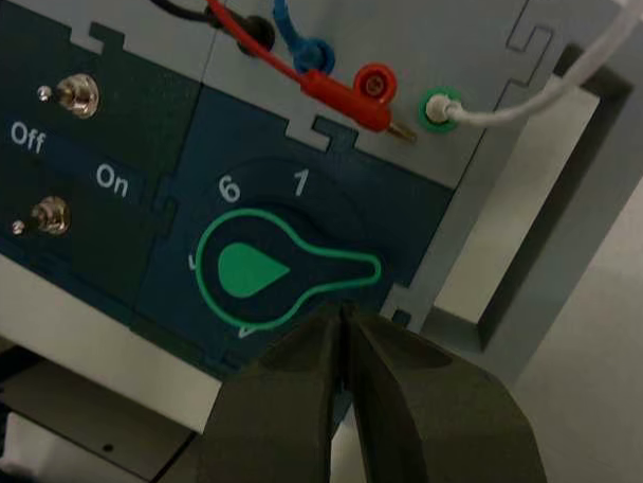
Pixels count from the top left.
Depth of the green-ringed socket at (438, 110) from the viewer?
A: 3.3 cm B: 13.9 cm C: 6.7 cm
B

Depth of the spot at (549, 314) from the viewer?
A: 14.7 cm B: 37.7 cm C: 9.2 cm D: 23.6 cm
A

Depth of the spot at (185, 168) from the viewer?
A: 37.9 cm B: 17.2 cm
B

